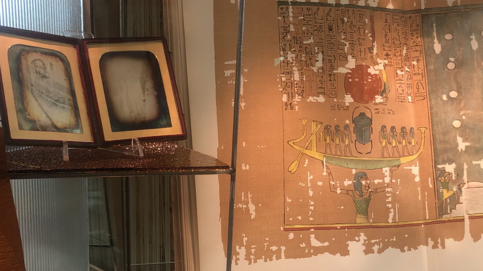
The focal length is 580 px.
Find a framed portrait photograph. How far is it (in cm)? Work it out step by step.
Location: (41, 88)
Opposite edges: (8, 27), (72, 144)
Apparent size = √((72 − 8)² + (144 − 27)²) = 133 px
True size ≈ 11.0 cm
Depth = focal length × true size ÷ apparent size = 580 × 11.0 ÷ 133 = 48.0 cm
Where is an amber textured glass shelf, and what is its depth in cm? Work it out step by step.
Location: (113, 161)
Opposite edges: (7, 163), (224, 163)
Apparent size = 224 − 7 = 217 px
True size ≈ 17.3 cm
Depth = focal length × true size ÷ apparent size = 580 × 17.3 ÷ 217 = 46.2 cm
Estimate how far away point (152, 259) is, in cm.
68.7
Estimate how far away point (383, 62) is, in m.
0.712
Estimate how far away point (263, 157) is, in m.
0.681
